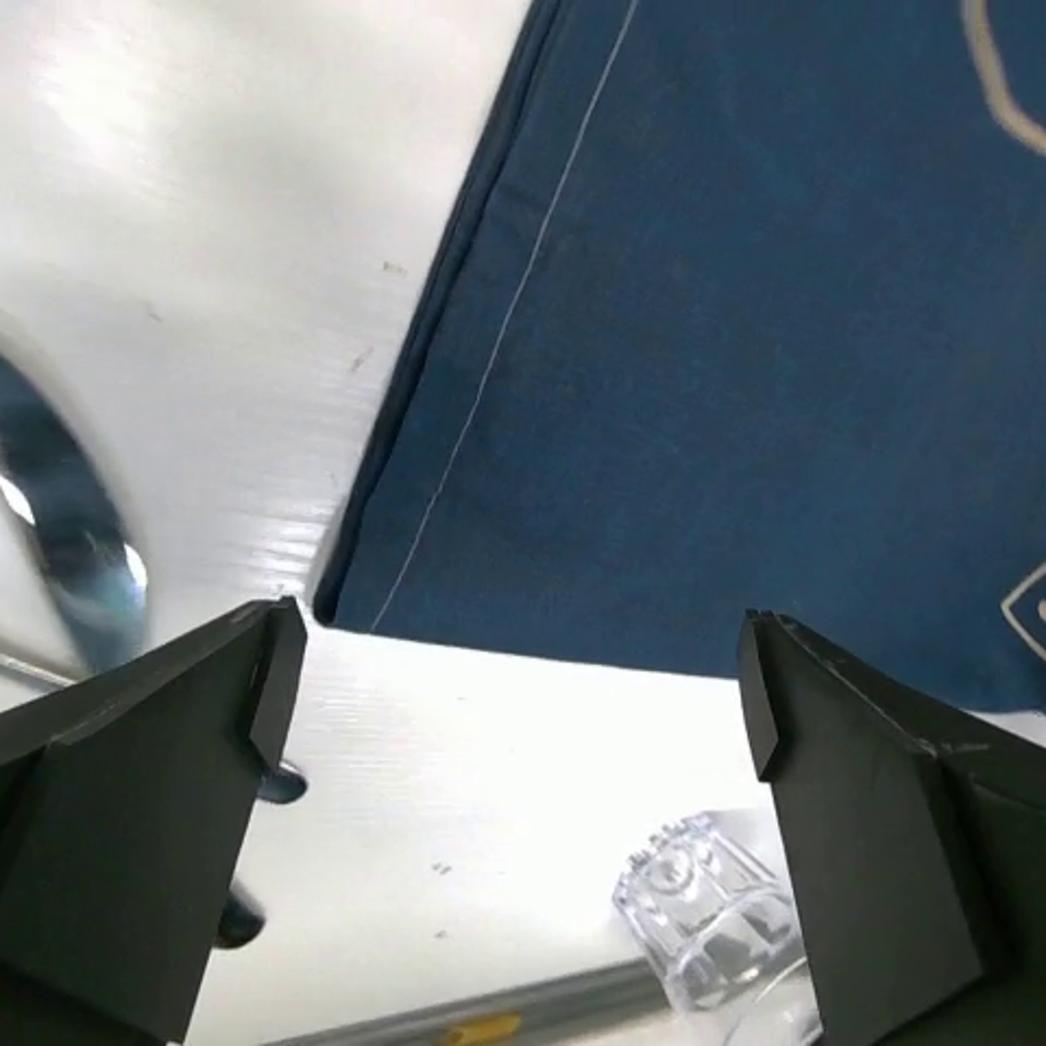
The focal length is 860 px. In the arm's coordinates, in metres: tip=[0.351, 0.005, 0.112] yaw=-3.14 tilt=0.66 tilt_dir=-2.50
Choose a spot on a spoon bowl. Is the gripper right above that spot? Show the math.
Spoon bowl: at (49, 502)
Spot straight below the gripper: (318, 426)
Error right in the image ≈ -0.066 m
Error up in the image ≈ -0.005 m
Image right, in the arm's axes = (cos(yaw), sin(yaw)) = (cos(-3.14), sin(-3.14)) = (-1.000, -0.002)
Image up, in the arm's axes = (-sin(yaw), cos(yaw)) = (0.002, -1.000)
Move = error right × image right + error up × image up = -0.066 × (-1.000, -0.002) + (-0.005) × (0.002, -1.000) = (0.066, 0.005) m
Goal = tip + move = (0.351, 0.005) + (0.066, 0.005) = (0.417, 0.010) m
Length of the move = √(0.066² + 0.005²) = 0.066 m
Lined up (within 0.02 m)? 0.066 ≥ 0.02, so no
